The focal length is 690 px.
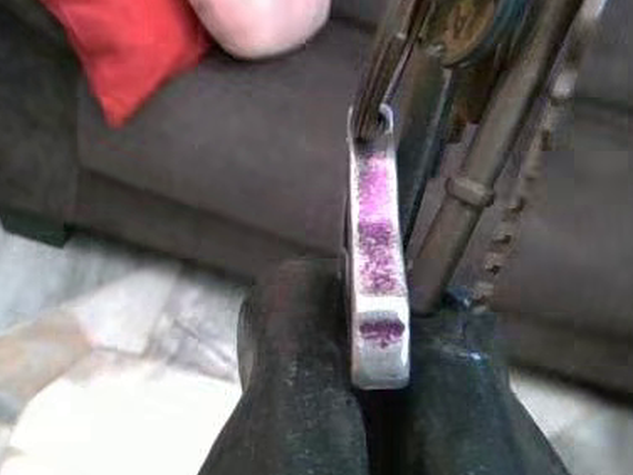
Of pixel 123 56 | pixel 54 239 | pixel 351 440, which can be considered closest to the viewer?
pixel 351 440

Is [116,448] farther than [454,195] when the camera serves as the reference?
Yes

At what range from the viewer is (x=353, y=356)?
0.070m

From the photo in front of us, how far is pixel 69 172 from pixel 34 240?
0.195m

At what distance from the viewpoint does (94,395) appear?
1.024 meters

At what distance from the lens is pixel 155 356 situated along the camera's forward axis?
1.112 metres

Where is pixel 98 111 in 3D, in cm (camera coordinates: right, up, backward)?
(-33.4, 19.0, -104.4)

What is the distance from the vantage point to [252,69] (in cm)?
108.7

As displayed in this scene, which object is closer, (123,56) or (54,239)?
(123,56)

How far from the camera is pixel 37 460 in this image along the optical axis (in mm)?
919

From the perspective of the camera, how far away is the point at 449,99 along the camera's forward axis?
0.263ft

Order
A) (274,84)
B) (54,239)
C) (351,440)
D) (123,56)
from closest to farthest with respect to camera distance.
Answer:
1. (351,440)
2. (123,56)
3. (274,84)
4. (54,239)

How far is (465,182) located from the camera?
0.078 meters

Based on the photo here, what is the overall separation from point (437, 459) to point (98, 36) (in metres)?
0.984

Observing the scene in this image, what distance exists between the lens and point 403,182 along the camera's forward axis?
0.083 m

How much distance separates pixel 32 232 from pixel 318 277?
1.263 metres

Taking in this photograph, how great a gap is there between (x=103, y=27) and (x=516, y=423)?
0.978m

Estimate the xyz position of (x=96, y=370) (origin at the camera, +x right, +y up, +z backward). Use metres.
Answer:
(-0.351, -0.213, -1.061)

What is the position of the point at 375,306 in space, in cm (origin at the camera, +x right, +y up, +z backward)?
(0.6, -0.7, -7.1)

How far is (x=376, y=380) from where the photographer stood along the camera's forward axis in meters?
0.069

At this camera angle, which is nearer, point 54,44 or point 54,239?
point 54,44

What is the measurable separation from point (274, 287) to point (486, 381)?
0.029 metres
